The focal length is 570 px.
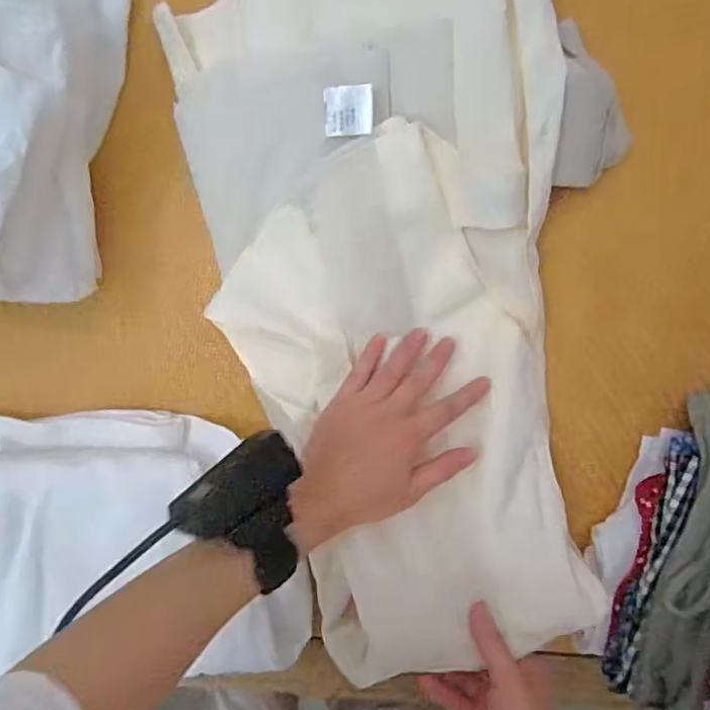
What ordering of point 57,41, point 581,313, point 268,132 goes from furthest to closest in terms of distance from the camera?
point 581,313 > point 268,132 > point 57,41

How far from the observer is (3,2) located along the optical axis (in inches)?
13.11

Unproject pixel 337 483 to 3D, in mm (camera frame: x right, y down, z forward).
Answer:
(-11, 87, 388)

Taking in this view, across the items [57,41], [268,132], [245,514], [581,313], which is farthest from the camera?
[581,313]

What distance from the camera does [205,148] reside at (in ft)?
1.437

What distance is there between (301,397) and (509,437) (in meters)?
0.164

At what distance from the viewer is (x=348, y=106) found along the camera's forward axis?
1.255 ft

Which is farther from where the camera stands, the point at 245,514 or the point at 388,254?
the point at 388,254

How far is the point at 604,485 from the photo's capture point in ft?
1.617

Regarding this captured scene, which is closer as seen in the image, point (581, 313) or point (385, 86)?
point (385, 86)

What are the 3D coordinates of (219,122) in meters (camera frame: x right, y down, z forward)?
(-0.098, -0.171, 0.428)

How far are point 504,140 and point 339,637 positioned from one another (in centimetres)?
37.5

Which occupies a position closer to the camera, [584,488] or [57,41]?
[57,41]

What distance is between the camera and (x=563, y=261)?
463 millimetres

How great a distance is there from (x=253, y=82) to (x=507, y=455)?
33.0cm

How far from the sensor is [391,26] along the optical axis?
380 mm

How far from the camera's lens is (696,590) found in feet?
1.373

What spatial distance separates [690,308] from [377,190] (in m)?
0.289

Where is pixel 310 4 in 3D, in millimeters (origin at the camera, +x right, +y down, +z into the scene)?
(-29, -233, 384)

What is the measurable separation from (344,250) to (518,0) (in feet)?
0.652

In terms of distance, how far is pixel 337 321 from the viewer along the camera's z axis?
0.427 m

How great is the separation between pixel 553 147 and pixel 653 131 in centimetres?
12.0

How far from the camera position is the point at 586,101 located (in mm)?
395
